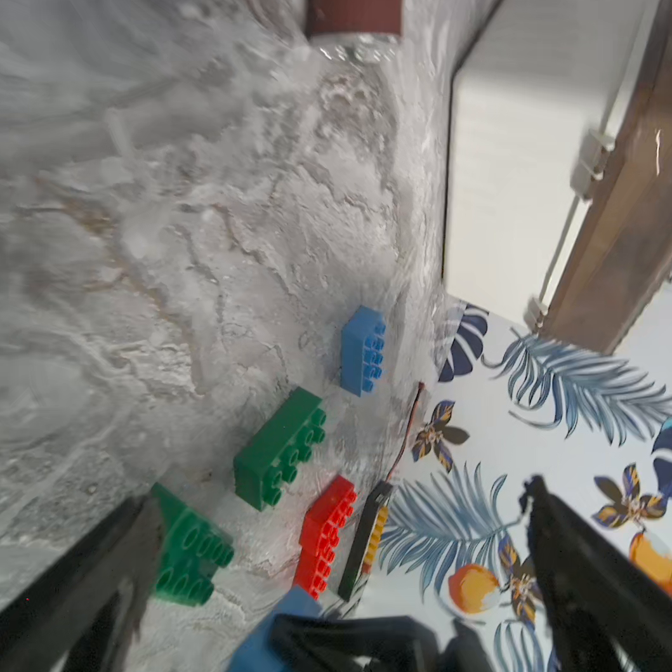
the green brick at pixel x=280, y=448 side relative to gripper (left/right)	Left.
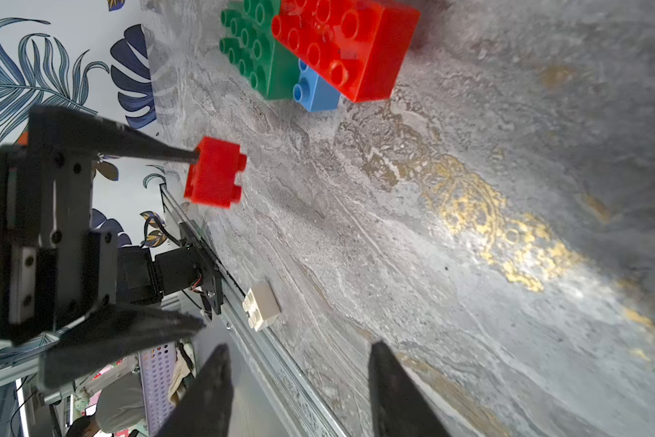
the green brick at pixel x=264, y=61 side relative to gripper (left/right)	Left.
